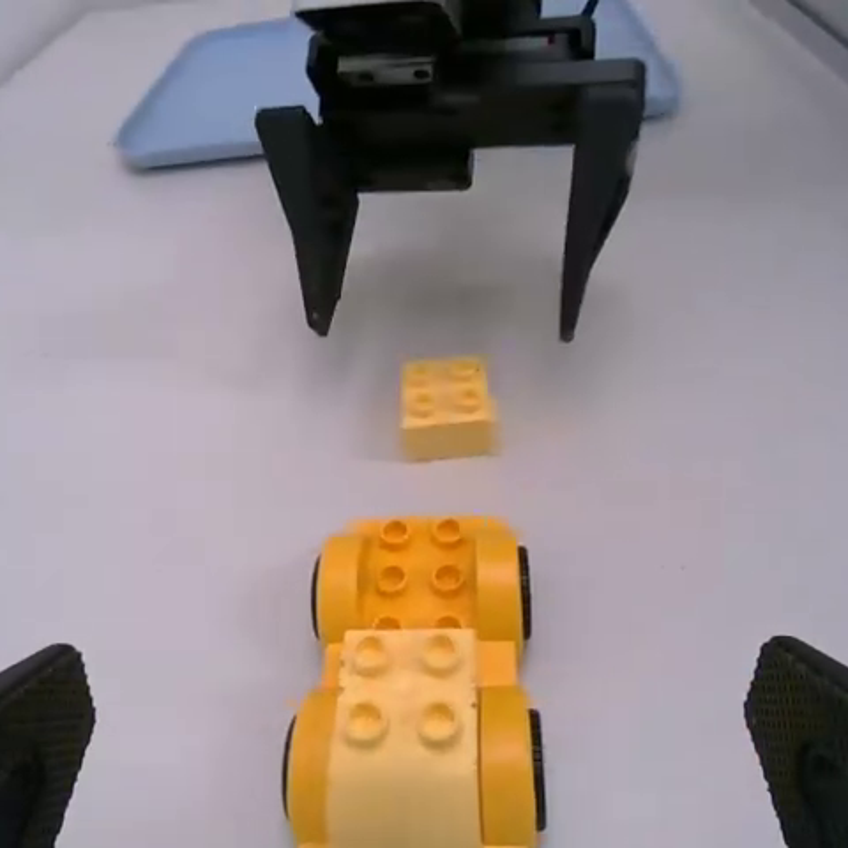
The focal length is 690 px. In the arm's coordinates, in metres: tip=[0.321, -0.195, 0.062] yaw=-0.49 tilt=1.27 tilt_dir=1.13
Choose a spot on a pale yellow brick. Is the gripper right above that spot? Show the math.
Pale yellow brick: at (403, 742)
Where the gripper would land: (476, 828)
Offset right in the image ≈ -0.014 m
Offset up in the image ≈ 0.016 m
Image right, in the arm's axes = (cos(yaw), sin(yaw)) = (cos(-0.49), sin(-0.49)) = (0.882, -0.471)
Image up, in the arm's axes = (-sin(yaw), cos(yaw)) = (0.471, 0.882)
Move = offset right × image right + offset up × image up = -0.014 × (0.882, -0.471) + 0.016 × (0.471, 0.882) = (-0.005, 0.021) m
Goal = tip + move = (0.321, -0.195) + (-0.005, 0.021) = (0.316, -0.174) m
Distance to move = √((-0.005)² + 0.021²) = 0.022 m
Lined up (within 0.02 m)? 0.022 ≥ 0.02, so no
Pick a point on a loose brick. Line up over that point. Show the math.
Loose brick: at (446, 410)
Where the gripper would land: (476, 828)
Offset right in the image ≈ -0.003 m
Offset up in the image ≈ 0.139 m
Image right, in the arm's axes = (cos(yaw), sin(yaw)) = (cos(-0.49), sin(-0.49)) = (0.882, -0.471)
Image up, in the arm's axes = (-sin(yaw), cos(yaw)) = (0.471, 0.882)
Move = offset right × image right + offset up × image up = -0.003 × (0.882, -0.471) + 0.139 × (0.471, 0.882) = (0.063, 0.124) m
Goal = tip + move = (0.321, -0.195) + (0.063, 0.124) = (0.384, -0.071) m
Distance to move = √(0.063² + 0.124²) = 0.139 m
Lined up already (within 0.02 m)? 0.139 ≥ 0.02, so no
